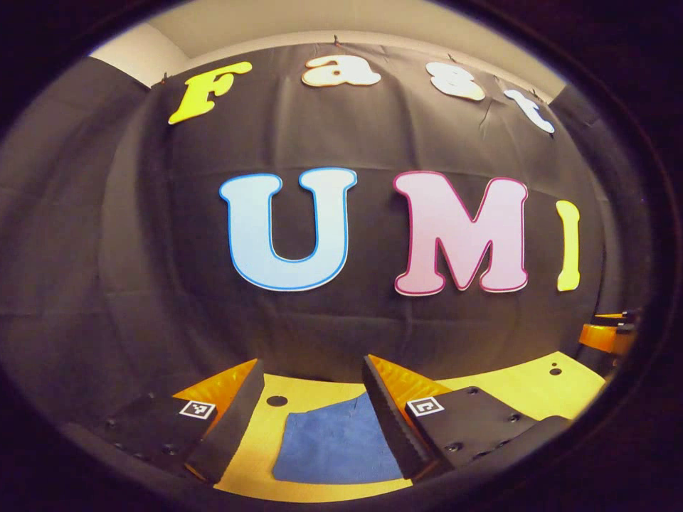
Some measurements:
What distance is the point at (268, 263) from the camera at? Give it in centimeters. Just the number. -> 49.0
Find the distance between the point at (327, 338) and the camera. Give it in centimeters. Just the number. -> 53.0
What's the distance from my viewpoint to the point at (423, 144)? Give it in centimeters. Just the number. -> 40.9
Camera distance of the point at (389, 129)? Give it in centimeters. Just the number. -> 41.8
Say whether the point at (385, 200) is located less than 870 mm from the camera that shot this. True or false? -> true
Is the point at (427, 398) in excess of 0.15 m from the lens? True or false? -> false
